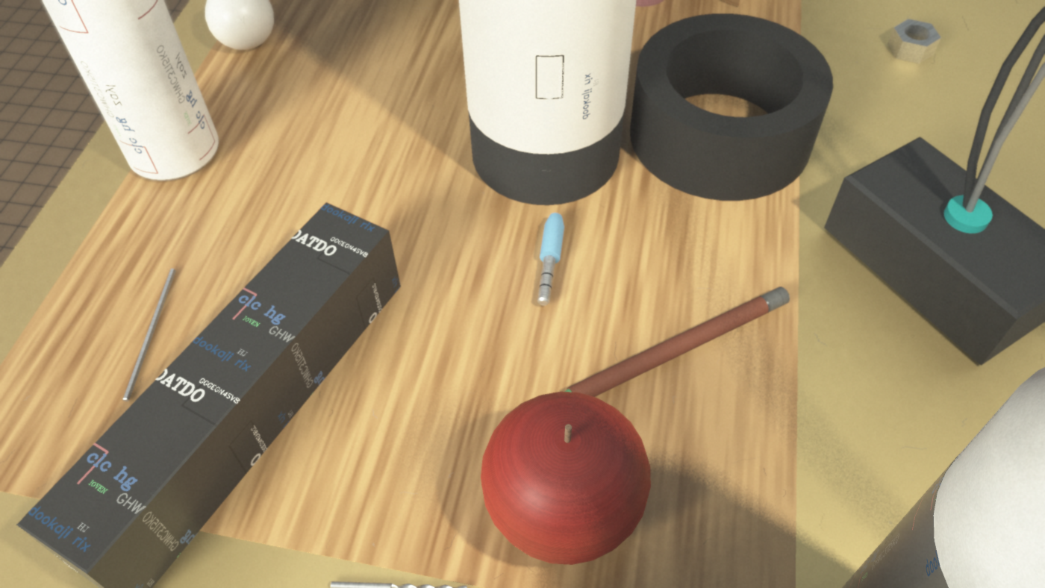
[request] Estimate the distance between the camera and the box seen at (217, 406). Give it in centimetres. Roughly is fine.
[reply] 35 centimeters
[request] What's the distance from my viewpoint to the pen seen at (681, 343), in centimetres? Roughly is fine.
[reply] 41 centimeters
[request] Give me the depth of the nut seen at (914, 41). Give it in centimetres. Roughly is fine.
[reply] 55 centimeters
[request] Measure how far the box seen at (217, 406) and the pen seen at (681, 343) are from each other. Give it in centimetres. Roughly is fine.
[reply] 21 centimeters
